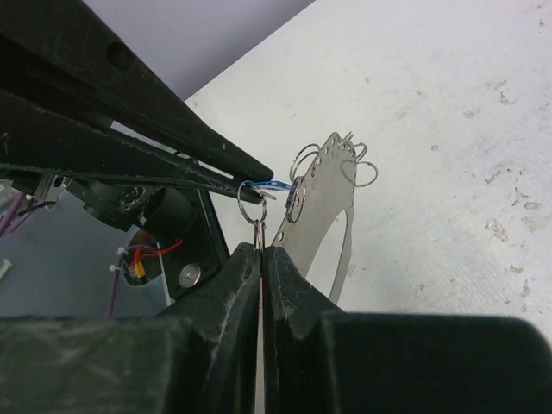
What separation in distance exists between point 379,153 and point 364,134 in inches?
1.36

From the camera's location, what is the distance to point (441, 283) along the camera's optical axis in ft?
0.994

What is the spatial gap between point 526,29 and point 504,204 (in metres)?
0.203

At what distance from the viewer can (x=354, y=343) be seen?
0.034 m

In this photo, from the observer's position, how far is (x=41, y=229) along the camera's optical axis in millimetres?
655

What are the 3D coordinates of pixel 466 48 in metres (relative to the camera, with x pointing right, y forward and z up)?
(0.206, 0.406, 0.172)

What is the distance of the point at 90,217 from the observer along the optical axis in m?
0.597

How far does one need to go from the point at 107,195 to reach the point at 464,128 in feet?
1.154

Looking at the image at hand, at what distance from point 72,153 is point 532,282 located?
305mm

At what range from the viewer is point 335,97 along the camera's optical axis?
46.6 centimetres

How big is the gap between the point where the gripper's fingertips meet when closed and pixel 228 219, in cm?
30.9

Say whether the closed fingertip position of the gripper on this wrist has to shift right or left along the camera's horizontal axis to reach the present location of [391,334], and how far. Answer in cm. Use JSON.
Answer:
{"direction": "right", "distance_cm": 1.6}

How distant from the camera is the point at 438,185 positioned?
0.345 m

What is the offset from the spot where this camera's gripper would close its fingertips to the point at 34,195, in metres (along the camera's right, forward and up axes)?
(-0.100, 0.012, 0.023)

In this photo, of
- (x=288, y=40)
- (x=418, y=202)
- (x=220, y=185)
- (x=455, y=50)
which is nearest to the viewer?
(x=220, y=185)

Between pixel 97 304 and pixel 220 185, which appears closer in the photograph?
pixel 220 185

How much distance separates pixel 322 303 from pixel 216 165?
0.079 metres

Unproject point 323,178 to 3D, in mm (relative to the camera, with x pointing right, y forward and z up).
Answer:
(23, 184, 14)

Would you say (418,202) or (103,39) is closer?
(103,39)

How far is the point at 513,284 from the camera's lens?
0.914 feet

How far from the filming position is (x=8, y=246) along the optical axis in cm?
68.7

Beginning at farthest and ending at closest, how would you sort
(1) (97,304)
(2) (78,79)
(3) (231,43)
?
(3) (231,43) → (1) (97,304) → (2) (78,79)

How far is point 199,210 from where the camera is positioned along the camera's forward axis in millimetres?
464

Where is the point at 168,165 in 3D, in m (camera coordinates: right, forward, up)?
(-0.038, 0.133, 0.015)

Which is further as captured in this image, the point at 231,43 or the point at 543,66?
the point at 231,43

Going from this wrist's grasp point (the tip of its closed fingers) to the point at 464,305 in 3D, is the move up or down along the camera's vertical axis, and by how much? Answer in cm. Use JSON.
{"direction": "down", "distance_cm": 5.7}

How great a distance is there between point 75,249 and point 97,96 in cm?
53.8
